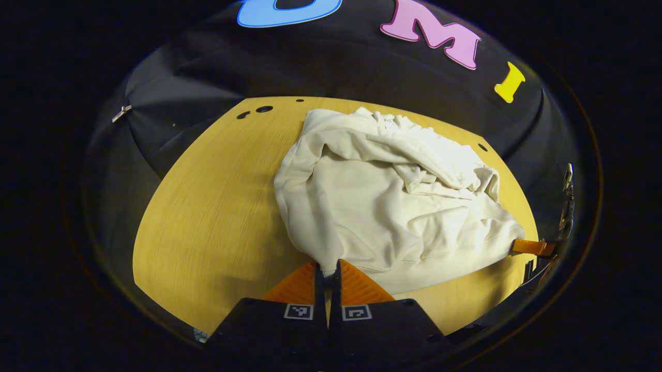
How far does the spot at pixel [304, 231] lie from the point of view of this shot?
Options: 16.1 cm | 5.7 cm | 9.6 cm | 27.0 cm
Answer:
16.1 cm
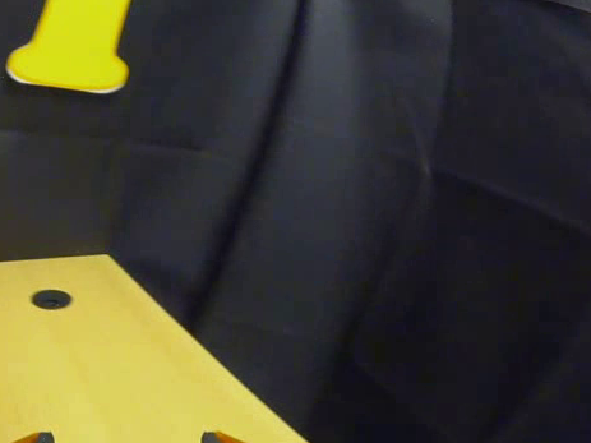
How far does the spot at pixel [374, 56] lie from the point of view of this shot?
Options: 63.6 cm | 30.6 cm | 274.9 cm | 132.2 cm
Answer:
63.6 cm
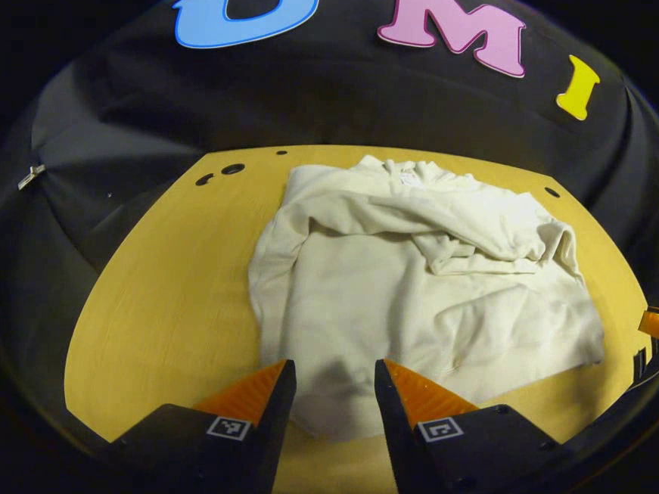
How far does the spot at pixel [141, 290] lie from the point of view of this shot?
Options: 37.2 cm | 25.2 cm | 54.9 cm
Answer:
25.2 cm
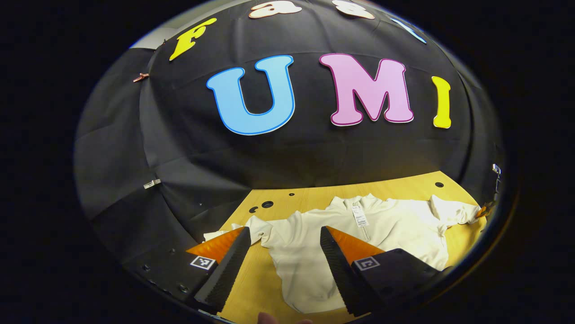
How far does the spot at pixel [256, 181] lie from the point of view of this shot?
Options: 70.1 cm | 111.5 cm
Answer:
70.1 cm
